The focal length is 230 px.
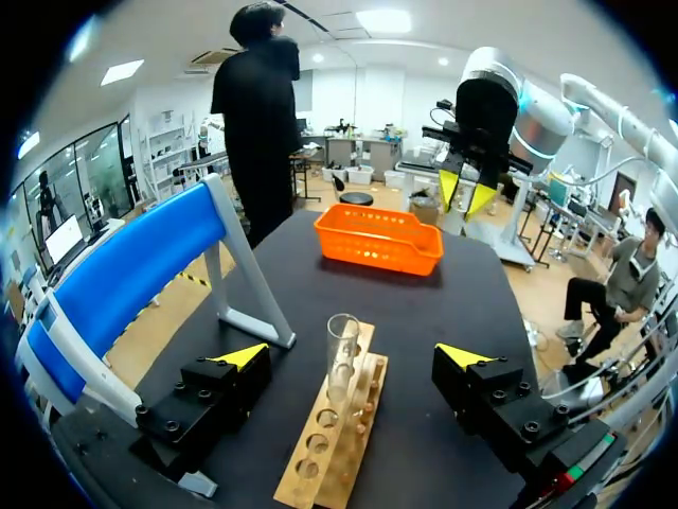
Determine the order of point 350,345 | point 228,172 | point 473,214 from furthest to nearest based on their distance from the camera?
point 228,172, point 473,214, point 350,345

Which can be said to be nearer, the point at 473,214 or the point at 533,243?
the point at 473,214

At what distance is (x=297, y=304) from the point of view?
0.424 meters

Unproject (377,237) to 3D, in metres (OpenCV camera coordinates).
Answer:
(0.057, -0.059, 0.463)

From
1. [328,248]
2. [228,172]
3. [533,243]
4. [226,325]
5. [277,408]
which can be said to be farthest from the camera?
[228,172]

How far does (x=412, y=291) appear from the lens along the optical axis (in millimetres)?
466

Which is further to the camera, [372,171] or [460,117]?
[372,171]

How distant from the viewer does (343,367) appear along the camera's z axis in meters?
0.166

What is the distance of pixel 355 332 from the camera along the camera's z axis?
149 mm

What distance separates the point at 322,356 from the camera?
337 mm

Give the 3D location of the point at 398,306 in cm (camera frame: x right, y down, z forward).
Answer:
(9.6, 8.1, 42.9)

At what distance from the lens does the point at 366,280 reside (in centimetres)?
49.0

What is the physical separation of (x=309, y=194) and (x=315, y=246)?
9.225 feet

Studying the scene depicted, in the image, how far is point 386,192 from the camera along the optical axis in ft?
11.254

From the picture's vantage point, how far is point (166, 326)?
1.185 meters

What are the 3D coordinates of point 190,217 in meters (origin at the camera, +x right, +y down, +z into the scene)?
(-0.163, -0.049, 0.184)

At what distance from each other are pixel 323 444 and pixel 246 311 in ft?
1.001

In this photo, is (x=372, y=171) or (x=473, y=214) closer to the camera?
(x=473, y=214)

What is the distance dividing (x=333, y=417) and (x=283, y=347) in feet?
0.590

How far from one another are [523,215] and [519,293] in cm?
248.1

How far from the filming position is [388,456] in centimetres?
20.9

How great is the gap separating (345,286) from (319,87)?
18.634ft

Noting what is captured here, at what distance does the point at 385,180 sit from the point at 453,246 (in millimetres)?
3558
